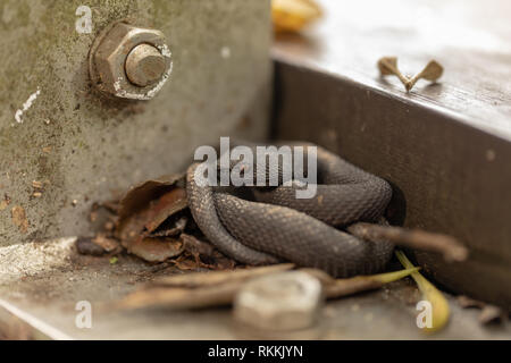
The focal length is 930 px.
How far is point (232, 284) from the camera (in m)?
0.308
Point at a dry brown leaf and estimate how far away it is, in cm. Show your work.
Location: (234, 281)
Edge pixels: (116, 304), (416, 270)
Span in the image = √((416 - 116)² + (304 - 270)²) = 302 px
Physical span ≈ 10.0 cm
Distance from the camera = focal length · physical span / span in the image = 930 · 10.0 / 302 = 30.8 cm
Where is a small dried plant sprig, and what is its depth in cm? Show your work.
Location: (407, 81)
Edge pixels: (378, 68), (441, 75)
Span in the image = √((441 - 378)² + (75 - 68)²) = 63 px
Physical span ≈ 2.6 cm
Distance from the camera = focal length · physical span / span in the image = 930 · 2.6 / 63 = 38.4 cm
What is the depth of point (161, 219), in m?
0.358
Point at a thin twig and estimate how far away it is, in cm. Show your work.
Location: (412, 239)
Edge pixels: (349, 227), (467, 251)
Span in the image = √((467 - 349)² + (251 - 227)²) = 120 px
Physical span ≈ 3.8 cm
Distance from the camera = focal length · physical span / span in the image = 930 · 3.8 / 120 = 29.4 cm
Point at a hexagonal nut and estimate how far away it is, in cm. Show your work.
Location: (279, 301)
Edge pixels: (234, 307), (323, 295)
Span in the image = √((323 - 234)² + (307 - 295)²) = 90 px
Physical span ≈ 2.8 cm
Distance from the camera = focal length · physical span / span in the image = 930 · 2.8 / 90 = 28.9 cm
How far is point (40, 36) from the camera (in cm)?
33.7
